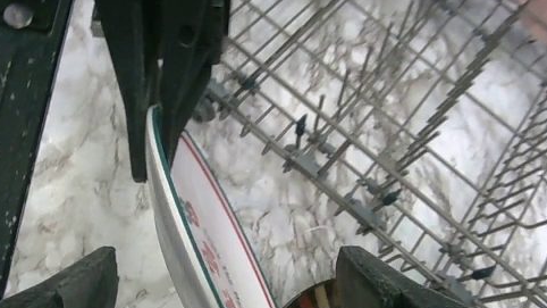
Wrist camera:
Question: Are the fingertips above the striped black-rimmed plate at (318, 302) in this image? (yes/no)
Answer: Yes

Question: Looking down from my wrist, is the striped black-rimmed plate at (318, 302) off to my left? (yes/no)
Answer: No

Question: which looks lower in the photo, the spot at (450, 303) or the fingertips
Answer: The spot at (450, 303)

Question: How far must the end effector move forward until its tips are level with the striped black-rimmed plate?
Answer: 11.7 cm

